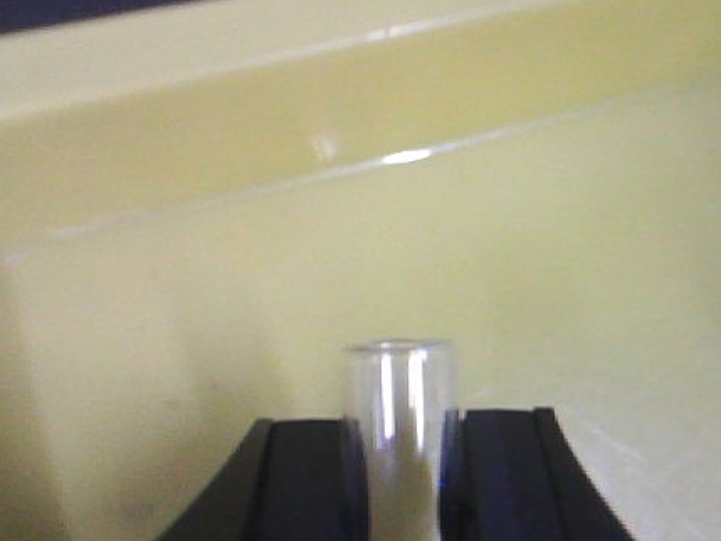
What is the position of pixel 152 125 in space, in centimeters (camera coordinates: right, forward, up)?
(-3.7, 15.2, 2.6)

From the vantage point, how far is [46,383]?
15.5 centimetres

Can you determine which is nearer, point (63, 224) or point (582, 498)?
point (582, 498)

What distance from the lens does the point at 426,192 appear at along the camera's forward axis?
17.6 centimetres

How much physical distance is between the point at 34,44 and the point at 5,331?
52 millimetres

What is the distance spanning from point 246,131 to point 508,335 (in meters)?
0.066

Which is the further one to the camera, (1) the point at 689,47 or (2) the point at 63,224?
(1) the point at 689,47

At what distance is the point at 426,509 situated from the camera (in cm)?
11.6

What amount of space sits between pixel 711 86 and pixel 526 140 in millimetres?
49

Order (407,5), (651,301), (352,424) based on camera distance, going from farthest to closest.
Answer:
(651,301)
(407,5)
(352,424)

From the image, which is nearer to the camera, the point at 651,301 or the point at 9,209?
the point at 9,209

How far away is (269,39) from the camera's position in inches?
5.73

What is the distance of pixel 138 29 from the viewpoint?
14.3 centimetres

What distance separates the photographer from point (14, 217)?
0.514 ft

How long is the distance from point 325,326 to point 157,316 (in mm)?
32

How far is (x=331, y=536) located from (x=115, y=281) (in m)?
0.093

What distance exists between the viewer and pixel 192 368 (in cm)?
15.9

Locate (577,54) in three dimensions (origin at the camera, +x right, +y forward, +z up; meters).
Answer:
(0.045, 0.171, 0.045)

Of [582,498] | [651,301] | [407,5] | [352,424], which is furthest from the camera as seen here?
[651,301]

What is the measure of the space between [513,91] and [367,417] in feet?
0.286

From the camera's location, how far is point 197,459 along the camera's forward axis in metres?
0.155

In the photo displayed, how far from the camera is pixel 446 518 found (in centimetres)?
10.3

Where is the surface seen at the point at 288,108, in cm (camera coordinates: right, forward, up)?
(-1.4, 15.8, 3.1)
